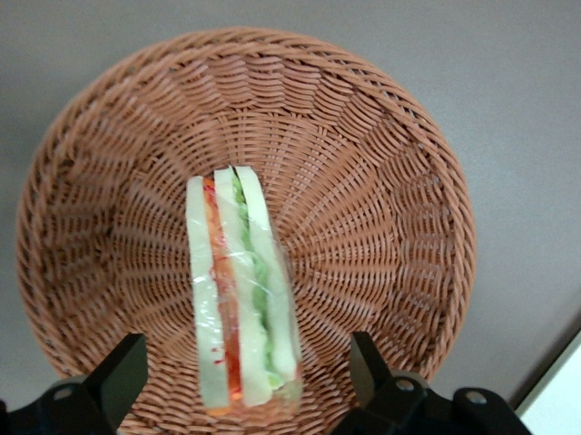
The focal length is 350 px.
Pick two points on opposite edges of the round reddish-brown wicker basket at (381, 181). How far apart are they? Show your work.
Real span ≈ 28.3 cm
Edges: (16, 231), (474, 231)
Span in the image = 474 − 16 = 458 px
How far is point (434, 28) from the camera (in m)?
0.249
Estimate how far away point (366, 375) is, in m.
0.121
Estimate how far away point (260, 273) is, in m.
0.187
